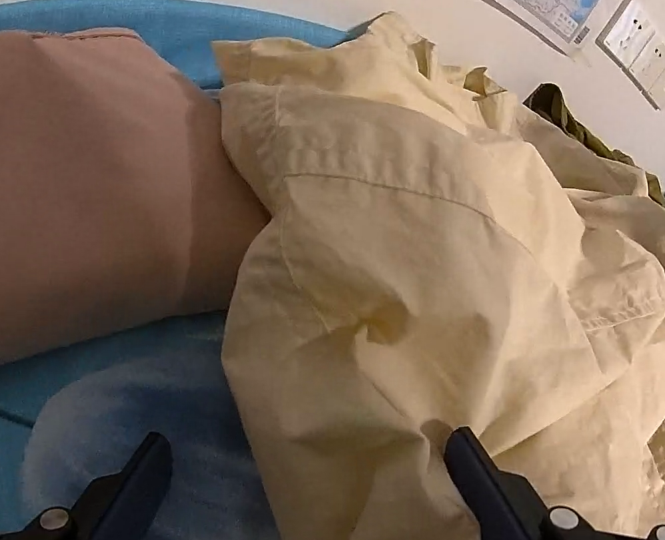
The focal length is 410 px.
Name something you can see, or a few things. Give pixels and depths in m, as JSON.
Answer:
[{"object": "crumpled pale-yellow cotton shirt", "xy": [438, 270], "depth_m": 0.112}]

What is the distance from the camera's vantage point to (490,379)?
0.343 ft

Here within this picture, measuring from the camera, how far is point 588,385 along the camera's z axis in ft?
0.411

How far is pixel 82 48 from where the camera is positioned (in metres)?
0.163

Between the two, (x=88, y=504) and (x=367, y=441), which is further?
(x=367, y=441)

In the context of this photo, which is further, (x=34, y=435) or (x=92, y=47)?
(x=92, y=47)

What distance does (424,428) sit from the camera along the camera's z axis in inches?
3.82

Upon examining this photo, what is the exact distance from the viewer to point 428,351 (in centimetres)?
10.6

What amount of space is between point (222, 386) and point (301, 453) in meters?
0.047

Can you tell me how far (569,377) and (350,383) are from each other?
3.24 inches

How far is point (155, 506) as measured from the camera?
86mm

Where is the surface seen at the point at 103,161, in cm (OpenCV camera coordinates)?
(-7.7, -4.0, 12.1)

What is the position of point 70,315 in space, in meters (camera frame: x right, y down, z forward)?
(-0.080, 0.012, 0.106)

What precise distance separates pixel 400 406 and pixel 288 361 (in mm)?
31

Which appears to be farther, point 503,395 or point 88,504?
point 503,395

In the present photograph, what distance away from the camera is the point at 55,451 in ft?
0.307

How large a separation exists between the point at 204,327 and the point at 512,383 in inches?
4.19

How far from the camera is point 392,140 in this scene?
0.418 feet
